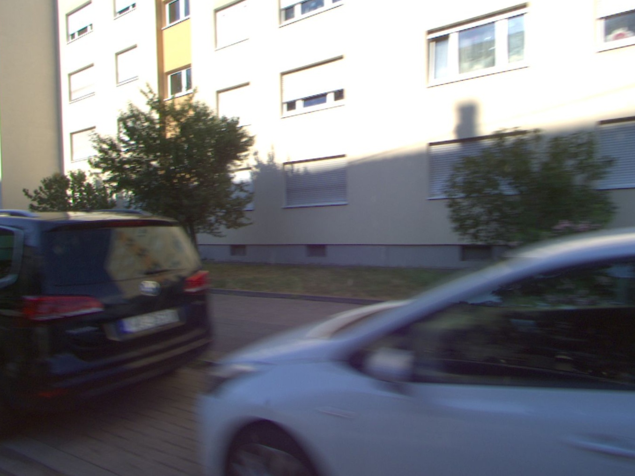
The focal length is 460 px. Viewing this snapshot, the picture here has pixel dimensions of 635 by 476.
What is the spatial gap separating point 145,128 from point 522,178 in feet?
28.6

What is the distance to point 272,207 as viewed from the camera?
49.4 feet

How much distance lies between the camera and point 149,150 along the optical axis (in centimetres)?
1117

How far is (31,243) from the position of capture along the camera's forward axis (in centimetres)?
344

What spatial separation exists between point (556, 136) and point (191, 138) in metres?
8.35

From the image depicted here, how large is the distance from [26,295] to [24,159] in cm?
2276

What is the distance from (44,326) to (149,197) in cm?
900

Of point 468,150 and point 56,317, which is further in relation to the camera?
point 468,150

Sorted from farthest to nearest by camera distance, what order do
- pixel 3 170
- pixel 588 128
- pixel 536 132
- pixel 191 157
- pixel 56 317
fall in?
pixel 3 170
pixel 191 157
pixel 588 128
pixel 536 132
pixel 56 317

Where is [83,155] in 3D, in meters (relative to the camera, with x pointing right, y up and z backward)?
(-11.29, 3.85, -22.67)

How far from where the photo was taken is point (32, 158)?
22669 millimetres

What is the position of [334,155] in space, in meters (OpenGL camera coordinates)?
(0.52, 2.34, -13.47)

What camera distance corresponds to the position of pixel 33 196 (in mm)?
18506

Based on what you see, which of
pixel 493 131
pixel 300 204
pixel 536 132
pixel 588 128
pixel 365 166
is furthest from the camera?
pixel 300 204

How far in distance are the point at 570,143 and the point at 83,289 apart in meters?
9.04

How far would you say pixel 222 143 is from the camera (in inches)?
466

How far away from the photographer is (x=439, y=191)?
461 inches

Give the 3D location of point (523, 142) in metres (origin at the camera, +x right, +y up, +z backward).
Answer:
(3.87, 1.71, -8.48)

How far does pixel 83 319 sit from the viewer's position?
3.36 metres

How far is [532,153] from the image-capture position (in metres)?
9.47

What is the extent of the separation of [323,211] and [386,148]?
2668 millimetres

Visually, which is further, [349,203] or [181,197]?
[349,203]

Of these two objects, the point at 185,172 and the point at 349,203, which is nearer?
the point at 185,172
